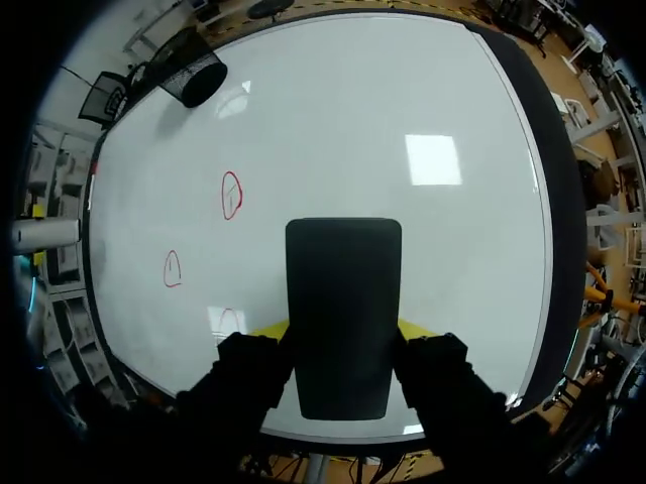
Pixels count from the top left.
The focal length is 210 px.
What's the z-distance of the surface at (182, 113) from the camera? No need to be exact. 20 centimeters.
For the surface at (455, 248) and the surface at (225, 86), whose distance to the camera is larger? The surface at (225, 86).
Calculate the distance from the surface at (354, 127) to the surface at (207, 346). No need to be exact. 29 centimeters.
